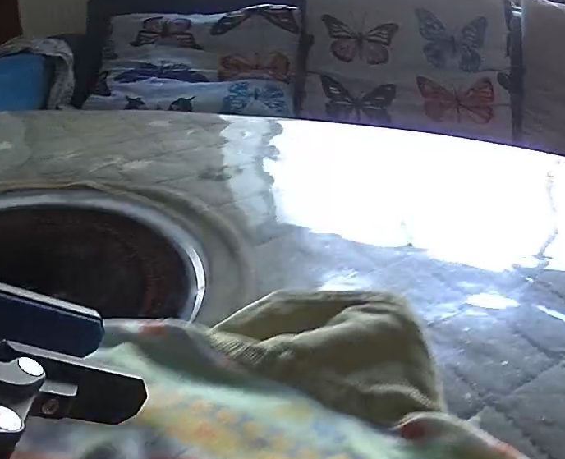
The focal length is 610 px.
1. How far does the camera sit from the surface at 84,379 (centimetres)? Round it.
17 cm
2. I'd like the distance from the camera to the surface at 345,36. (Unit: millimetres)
1694 mm
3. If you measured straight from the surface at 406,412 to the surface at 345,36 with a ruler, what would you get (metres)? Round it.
1.61 m
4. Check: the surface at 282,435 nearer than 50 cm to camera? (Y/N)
Y
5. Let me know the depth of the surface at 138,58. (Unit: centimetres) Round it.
177 cm
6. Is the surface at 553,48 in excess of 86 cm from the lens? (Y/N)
Y
